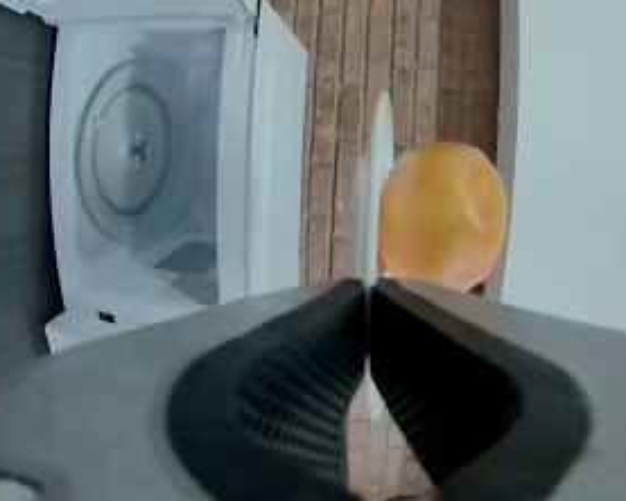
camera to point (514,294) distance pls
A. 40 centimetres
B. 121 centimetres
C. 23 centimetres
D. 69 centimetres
D
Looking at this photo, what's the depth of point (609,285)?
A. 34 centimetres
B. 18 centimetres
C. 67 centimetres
C
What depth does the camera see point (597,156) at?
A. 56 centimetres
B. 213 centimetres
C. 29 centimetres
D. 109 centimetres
A
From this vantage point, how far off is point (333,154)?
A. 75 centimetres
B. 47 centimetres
A
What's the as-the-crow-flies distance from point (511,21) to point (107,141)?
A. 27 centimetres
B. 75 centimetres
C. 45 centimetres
B
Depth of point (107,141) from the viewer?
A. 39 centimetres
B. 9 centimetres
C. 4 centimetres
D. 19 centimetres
A
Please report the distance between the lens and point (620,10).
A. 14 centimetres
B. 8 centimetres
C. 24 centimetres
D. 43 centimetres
D
